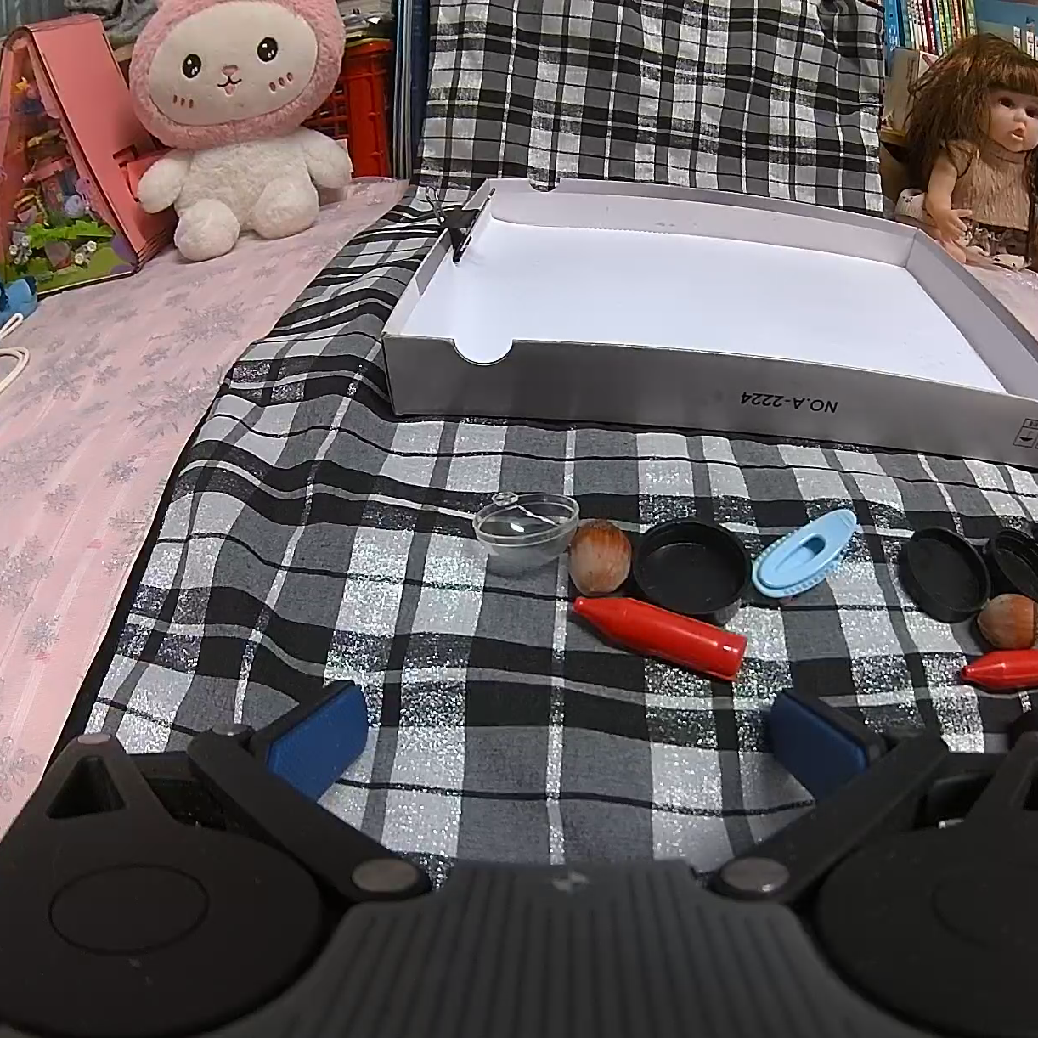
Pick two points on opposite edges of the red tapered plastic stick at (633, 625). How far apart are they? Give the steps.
Real size ≈ 4.6 cm
Endpoints: (574, 605), (741, 661)
Size in pixels = √((741 - 574)² + (661 - 605)²) = 176 px
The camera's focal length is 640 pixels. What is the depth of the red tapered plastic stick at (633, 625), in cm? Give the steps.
Distance = focal length × real size / size in pixels = 640 × 4.6 / 176 = 16.7 cm
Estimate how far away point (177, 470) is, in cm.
20.2
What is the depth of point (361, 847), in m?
0.065
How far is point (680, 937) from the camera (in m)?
0.051
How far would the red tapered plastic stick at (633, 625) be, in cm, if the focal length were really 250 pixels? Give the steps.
Distance = focal length × real size / size in pixels = 250 × 4.6 / 176 = 6.5 cm
